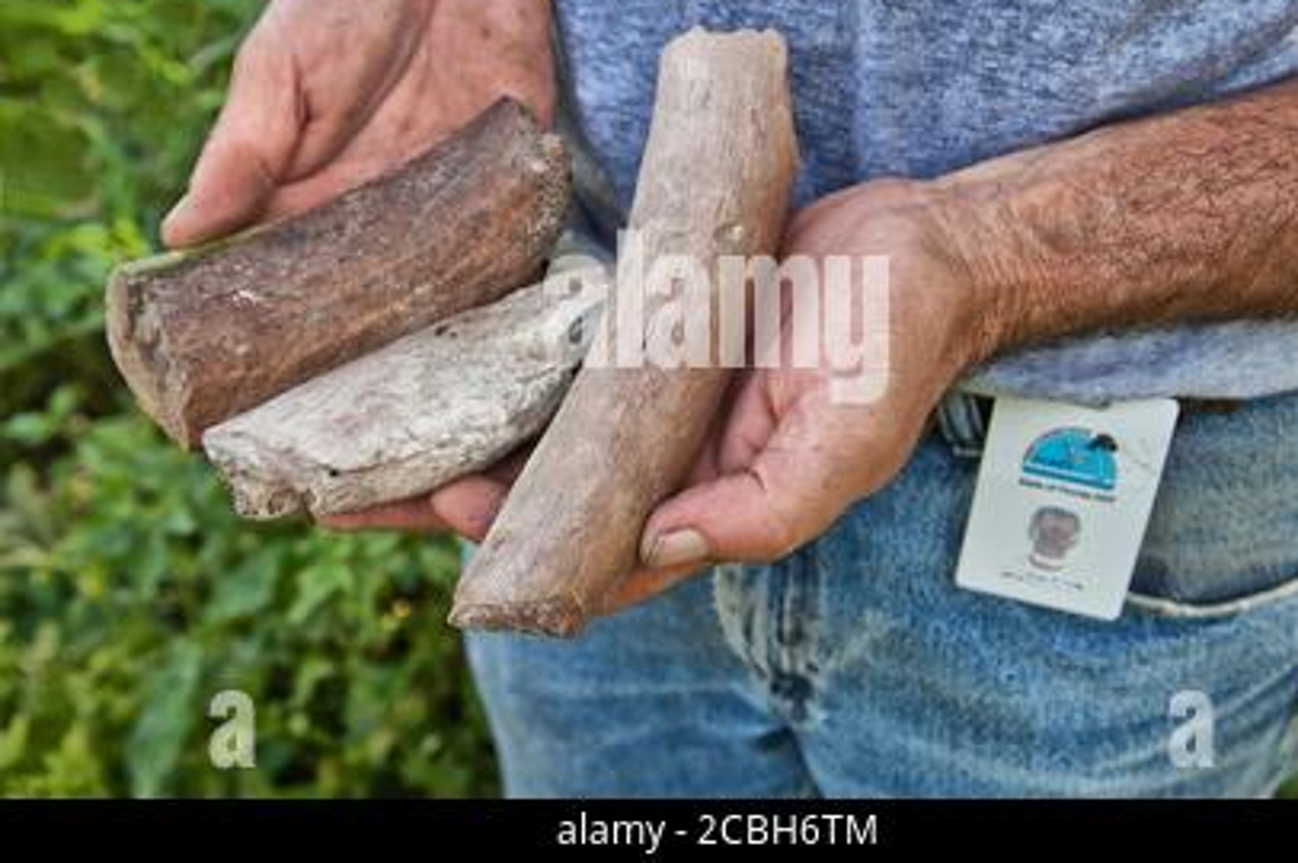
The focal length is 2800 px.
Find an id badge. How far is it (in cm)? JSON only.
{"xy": [1066, 503], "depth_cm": 91.4}
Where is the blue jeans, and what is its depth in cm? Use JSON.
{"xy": [986, 663], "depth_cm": 94.4}
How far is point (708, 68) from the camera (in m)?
0.850
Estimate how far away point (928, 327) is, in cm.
81.8
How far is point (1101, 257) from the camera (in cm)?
86.0
